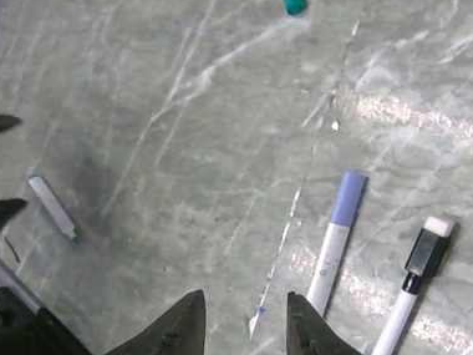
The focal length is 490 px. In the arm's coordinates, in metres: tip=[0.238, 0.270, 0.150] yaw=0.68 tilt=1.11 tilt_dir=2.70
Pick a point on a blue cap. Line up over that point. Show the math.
Blue cap: at (352, 184)
Spot straight below the gripper: (421, 292)
Offset right in the picture ≈ -0.036 m
Offset up in the picture ≈ 0.059 m
Picture right, in the arm's axes = (cos(yaw), sin(yaw)) = (cos(0.68), sin(0.68)) = (0.778, 0.629)
Picture up, in the arm's axes = (-sin(yaw), cos(yaw)) = (-0.629, 0.778)
Move = offset right × picture right + offset up × picture up = -0.036 × (0.778, 0.629) + 0.059 × (-0.629, 0.778) = (-0.065, 0.023) m
New position = tip + move = (0.238, 0.270) + (-0.065, 0.023) = (0.173, 0.293) m
Length of the move = √((-0.065)² + 0.023²) = 0.069 m
Lined up before moving (within 0.02 m)? 0.069 ≥ 0.02, so no
